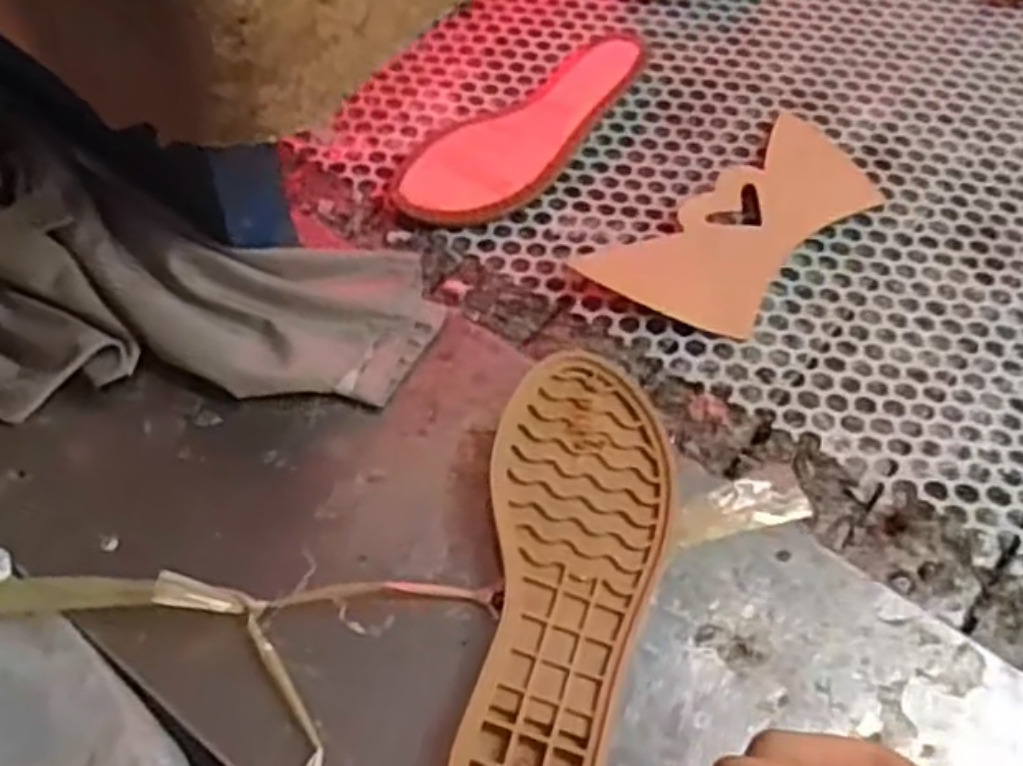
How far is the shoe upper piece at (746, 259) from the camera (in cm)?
60.1
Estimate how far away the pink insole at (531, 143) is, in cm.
64.6
